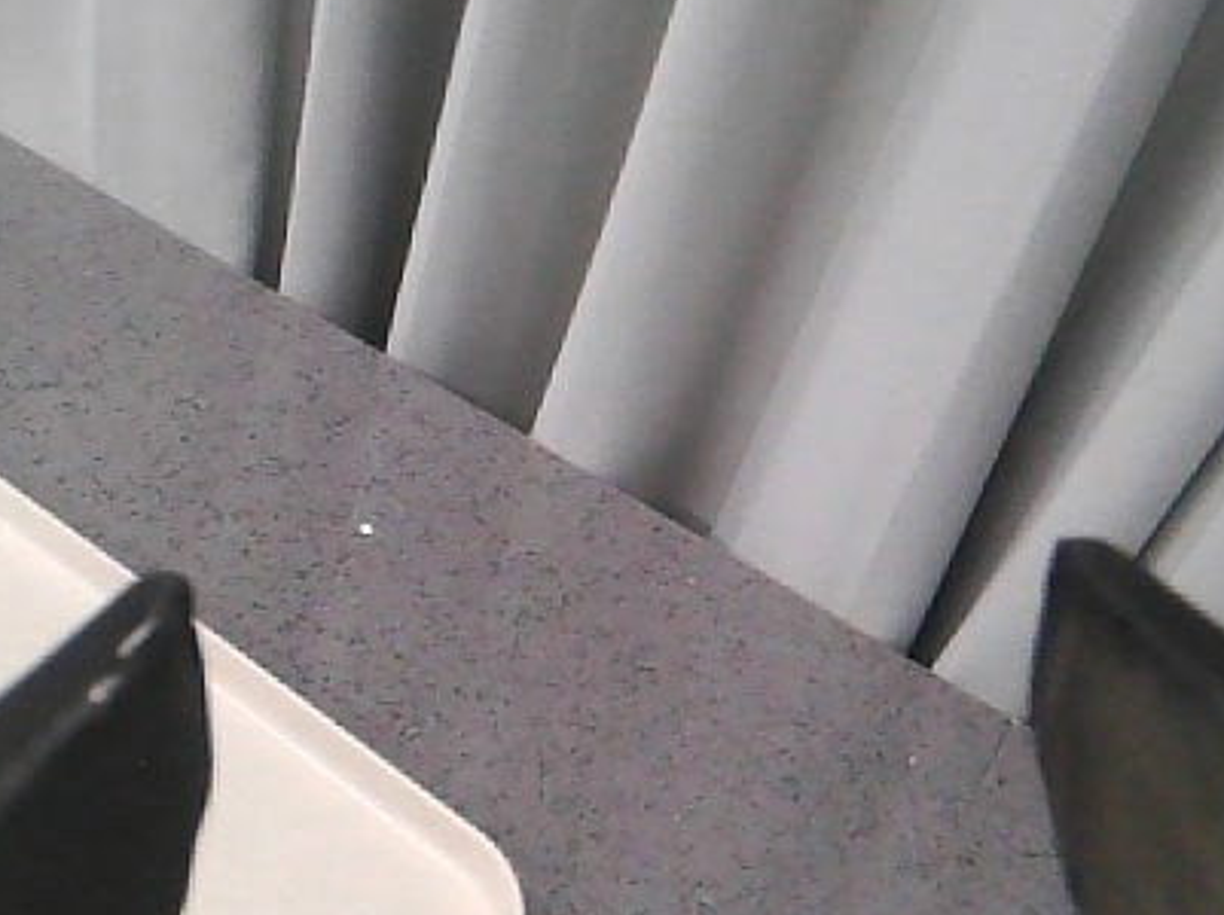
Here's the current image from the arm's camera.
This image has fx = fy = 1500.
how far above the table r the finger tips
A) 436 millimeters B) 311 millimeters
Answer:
B
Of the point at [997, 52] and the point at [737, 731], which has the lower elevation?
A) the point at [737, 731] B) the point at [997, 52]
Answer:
A
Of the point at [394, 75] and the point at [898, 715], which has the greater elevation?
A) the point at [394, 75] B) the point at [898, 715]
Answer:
A
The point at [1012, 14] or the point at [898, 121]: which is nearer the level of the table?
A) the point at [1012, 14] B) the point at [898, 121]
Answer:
B
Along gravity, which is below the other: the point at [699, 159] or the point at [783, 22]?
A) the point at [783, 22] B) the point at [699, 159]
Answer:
B
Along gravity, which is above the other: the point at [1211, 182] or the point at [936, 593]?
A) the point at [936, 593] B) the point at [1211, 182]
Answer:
B
